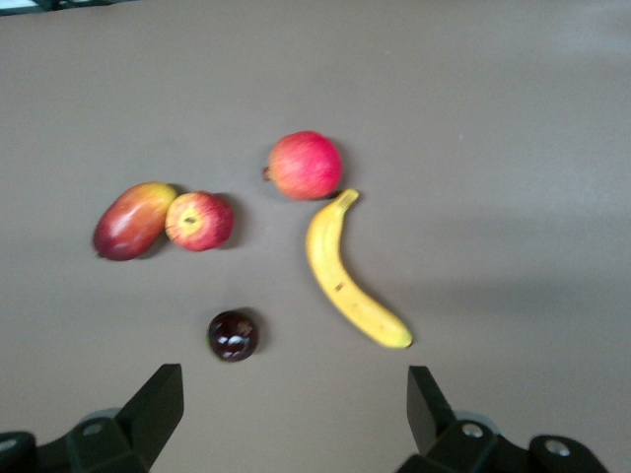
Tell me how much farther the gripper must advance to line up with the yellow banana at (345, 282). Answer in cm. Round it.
26 cm
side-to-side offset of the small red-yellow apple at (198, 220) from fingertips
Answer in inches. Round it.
left 5 in
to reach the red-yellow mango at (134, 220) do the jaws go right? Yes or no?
no
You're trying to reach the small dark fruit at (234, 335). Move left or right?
left
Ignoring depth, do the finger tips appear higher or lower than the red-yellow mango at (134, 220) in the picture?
lower
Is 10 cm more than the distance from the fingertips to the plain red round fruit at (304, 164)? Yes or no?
no
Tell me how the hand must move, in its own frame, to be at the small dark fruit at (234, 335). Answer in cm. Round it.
left 9 cm / down 7 cm / forward 26 cm
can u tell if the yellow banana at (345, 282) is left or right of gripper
right
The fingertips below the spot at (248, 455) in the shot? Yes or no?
no
